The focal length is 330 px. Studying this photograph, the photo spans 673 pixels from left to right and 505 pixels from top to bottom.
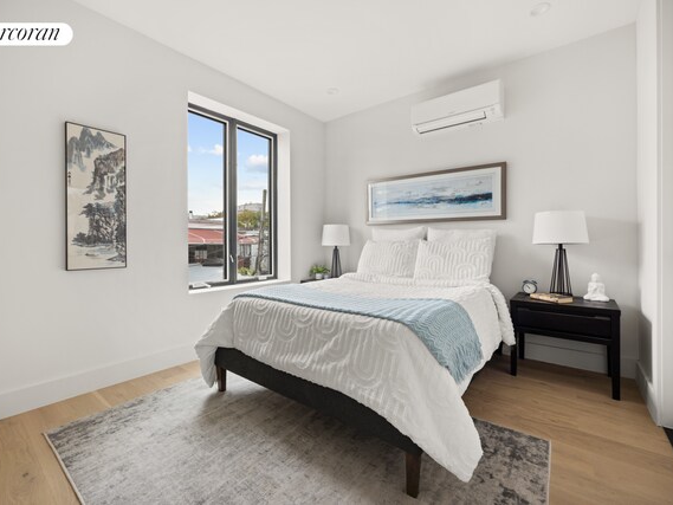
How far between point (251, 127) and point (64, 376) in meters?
2.93

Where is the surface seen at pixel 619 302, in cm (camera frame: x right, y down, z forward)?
(221, 39, 270)

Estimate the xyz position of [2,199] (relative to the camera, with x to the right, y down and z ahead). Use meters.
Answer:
(-2.02, -0.32, 1.93)

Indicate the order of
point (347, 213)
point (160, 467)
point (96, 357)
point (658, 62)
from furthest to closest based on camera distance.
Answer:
point (347, 213) > point (96, 357) > point (658, 62) > point (160, 467)

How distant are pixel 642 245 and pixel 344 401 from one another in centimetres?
241

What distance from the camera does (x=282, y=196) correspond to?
13.3ft

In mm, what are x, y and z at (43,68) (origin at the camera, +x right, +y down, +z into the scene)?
(-1916, -1204, 2085)

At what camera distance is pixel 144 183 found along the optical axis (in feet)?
8.62

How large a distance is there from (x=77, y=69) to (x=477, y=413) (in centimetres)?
350

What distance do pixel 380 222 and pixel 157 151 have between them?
2382mm

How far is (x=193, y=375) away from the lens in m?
2.62

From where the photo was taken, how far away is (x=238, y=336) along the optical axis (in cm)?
212

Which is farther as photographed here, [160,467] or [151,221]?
[151,221]

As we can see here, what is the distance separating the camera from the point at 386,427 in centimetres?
145

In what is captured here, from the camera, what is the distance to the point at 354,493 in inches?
54.9

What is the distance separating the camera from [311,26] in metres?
2.52

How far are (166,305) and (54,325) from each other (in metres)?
0.78

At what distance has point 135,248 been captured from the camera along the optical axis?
2574 millimetres

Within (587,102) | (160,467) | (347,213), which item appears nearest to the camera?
(160,467)

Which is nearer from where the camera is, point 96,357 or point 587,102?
point 96,357

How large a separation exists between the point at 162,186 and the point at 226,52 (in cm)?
129

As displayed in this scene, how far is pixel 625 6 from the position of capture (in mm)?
2431

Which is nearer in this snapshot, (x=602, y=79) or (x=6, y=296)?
(x=6, y=296)
